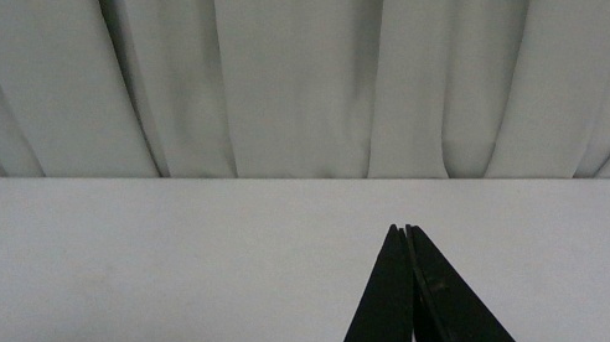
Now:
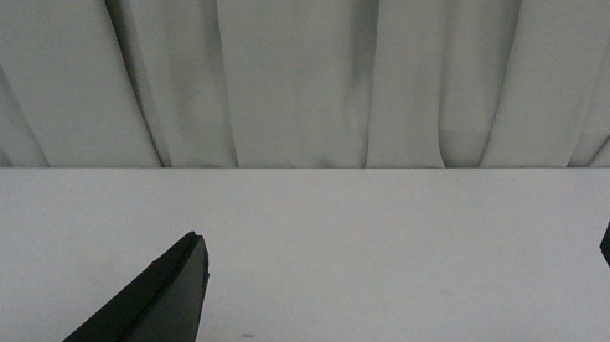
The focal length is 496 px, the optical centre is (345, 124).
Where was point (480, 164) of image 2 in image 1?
[484, 175]
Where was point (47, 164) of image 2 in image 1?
[43, 174]
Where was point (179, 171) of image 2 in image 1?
[177, 182]
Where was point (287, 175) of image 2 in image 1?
[287, 186]
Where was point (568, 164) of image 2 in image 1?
[574, 175]
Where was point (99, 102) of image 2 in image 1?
[96, 111]
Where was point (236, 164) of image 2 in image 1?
[235, 174]
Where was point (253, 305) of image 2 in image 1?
[252, 323]
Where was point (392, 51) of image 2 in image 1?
[395, 61]
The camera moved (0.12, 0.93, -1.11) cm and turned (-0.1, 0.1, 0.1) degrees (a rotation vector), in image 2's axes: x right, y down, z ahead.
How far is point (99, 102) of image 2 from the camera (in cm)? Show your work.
Match in image 1: (96, 111)
Lens distortion: small
With the camera's turn undone = (96, 111) rotated by (0.1, -0.1, -0.1) degrees = (95, 111)
Parallax in y = 111 - 102 = 9 px, too small to triangulate
Depth by eye ~ 50.9 cm
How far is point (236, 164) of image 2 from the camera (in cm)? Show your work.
Match in image 1: (235, 174)
Lens distortion: small
With the camera's turn undone = (235, 174) rotated by (0.1, -0.1, -0.1) degrees = (234, 173)
Parallax in y = 173 - 164 = 9 px, too small to triangulate
Depth by eye ~ 56.4 cm
